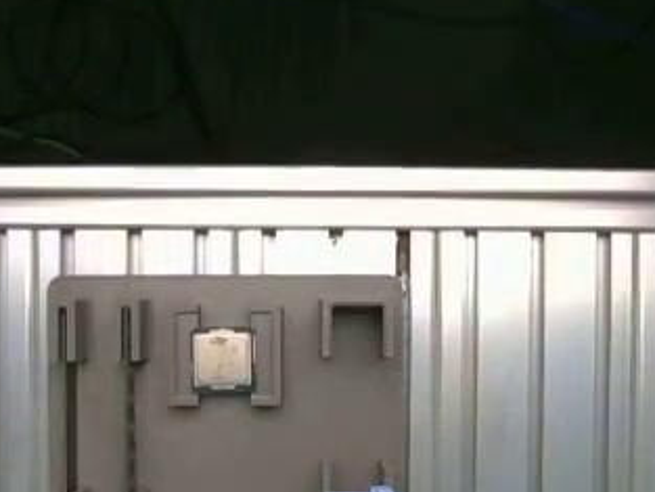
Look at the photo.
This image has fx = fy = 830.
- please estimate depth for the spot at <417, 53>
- 135 cm
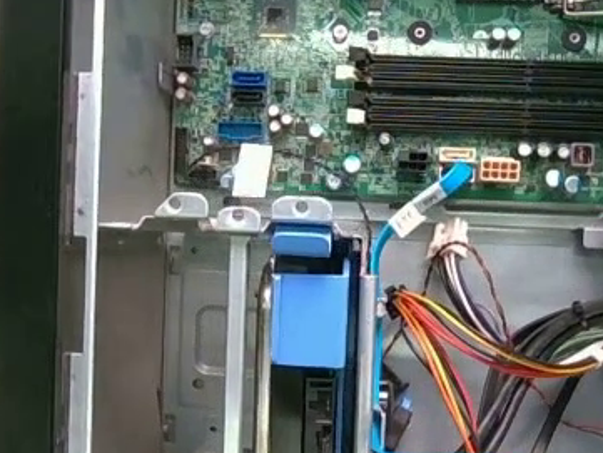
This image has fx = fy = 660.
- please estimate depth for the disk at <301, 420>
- 19 cm
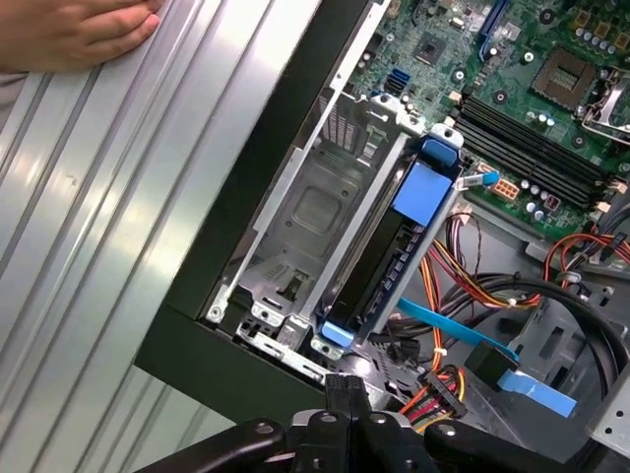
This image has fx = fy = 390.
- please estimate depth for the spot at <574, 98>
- 32 cm
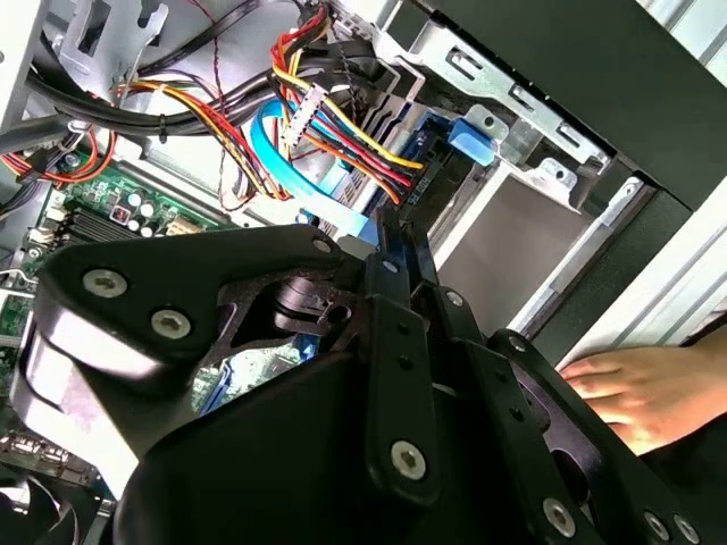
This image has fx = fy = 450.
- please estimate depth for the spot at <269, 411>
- 7 cm
